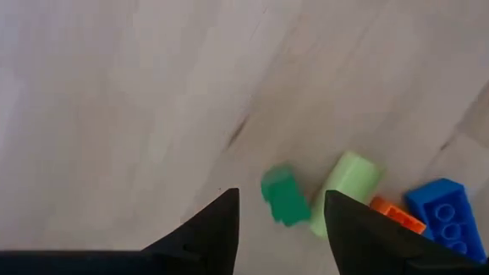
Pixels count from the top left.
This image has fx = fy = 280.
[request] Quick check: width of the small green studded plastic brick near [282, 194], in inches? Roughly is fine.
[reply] 1 inch
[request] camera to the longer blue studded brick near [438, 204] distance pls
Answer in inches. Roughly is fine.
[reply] 7 inches
